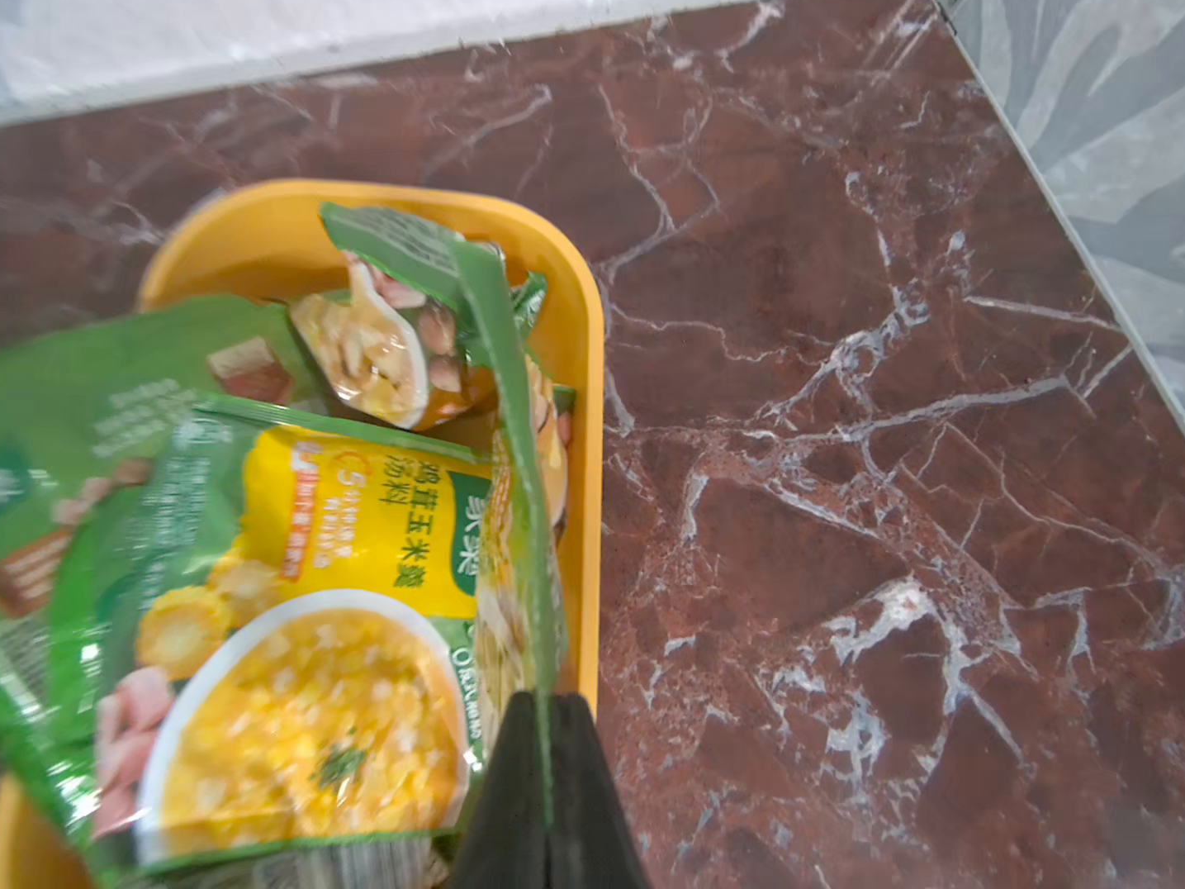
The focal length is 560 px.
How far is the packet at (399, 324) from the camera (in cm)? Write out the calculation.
Actual size ≈ 7.2 cm
Edges: (373, 416), (429, 220)
Apparent size = √((429 - 373)² + (416 - 220)²) = 204 px
Distance = focal length × actual size / apparent size = 560 × 7.2 / 204 = 19.8 cm
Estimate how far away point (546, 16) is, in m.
0.34
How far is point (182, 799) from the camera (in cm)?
15.5
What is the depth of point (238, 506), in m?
0.18
